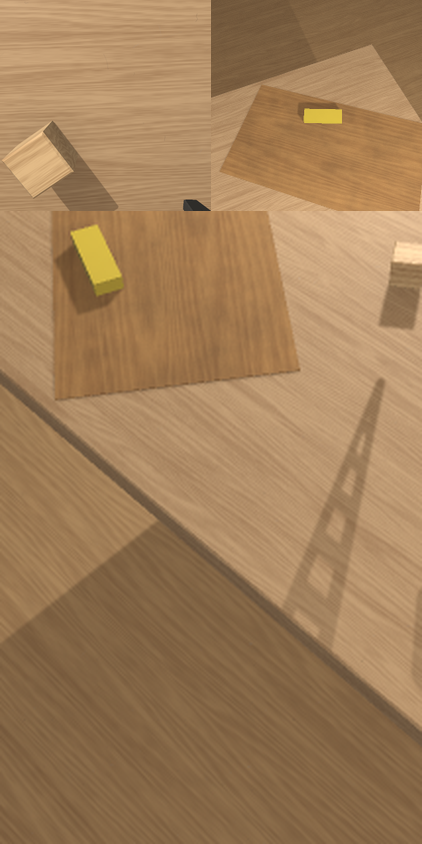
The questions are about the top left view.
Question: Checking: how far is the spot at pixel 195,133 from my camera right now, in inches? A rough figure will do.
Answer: Roughly 7 in

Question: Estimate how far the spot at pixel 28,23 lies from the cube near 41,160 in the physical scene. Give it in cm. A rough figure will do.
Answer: Roughly 10 cm

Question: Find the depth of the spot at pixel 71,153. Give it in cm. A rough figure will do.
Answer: Roughly 16 cm

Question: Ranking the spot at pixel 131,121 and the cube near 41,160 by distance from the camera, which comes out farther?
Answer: The spot at pixel 131,121

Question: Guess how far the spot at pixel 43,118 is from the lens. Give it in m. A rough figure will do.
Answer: Roughly 0.17 m

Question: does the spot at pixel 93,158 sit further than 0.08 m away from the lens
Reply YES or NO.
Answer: YES

